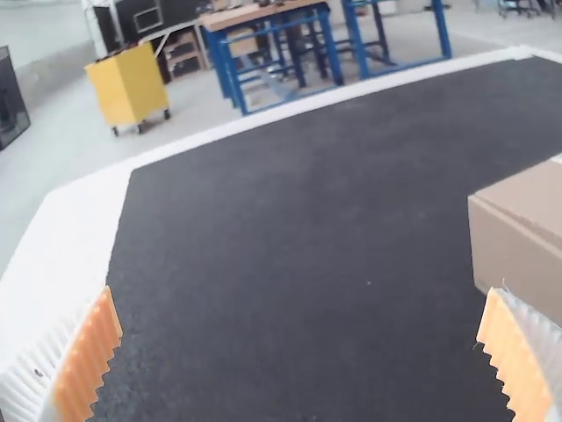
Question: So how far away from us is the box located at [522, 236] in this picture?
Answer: approximately 297 mm

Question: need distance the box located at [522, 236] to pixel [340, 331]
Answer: approximately 171 mm

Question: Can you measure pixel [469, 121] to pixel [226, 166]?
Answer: approximately 412 mm

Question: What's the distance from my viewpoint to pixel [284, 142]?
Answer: approximately 850 mm

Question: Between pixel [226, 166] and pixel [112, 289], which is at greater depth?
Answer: pixel [226, 166]

